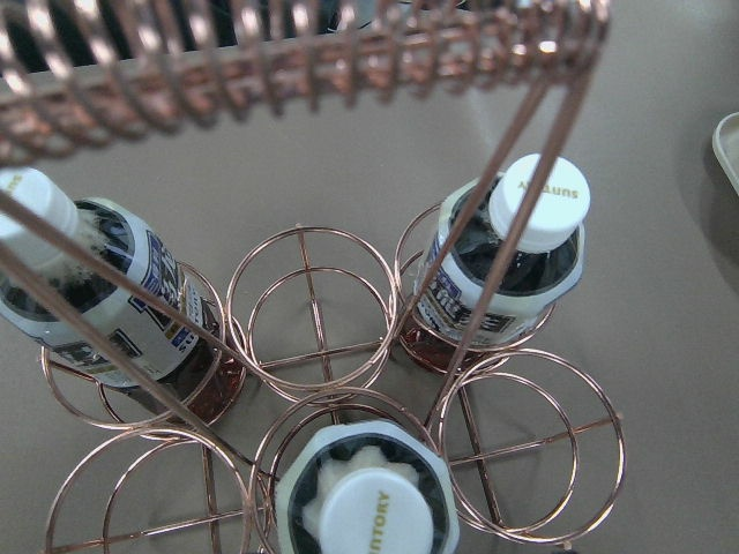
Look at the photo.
Q: Is the separation between the spot at (325, 203) and the camera under 32 cm?
A: Yes
B: No
A: B
Q: What distance separates the spot at (626, 69) from the spot at (552, 104)?
A: 8.3 cm
B: 4.5 cm
A: A
Q: What's the depth to the spot at (157, 481)?
A: 64.9 cm
B: 124.0 cm
C: 34.0 cm
A: C
Q: which is deeper the spot at (626, 69) or the spot at (152, 427)
A: the spot at (152, 427)
B: the spot at (626, 69)
A: B
Q: How far into the scene is the spot at (445, 94), counting from the camera?
A: 83.9 cm
B: 151.7 cm
C: 46.4 cm
A: C
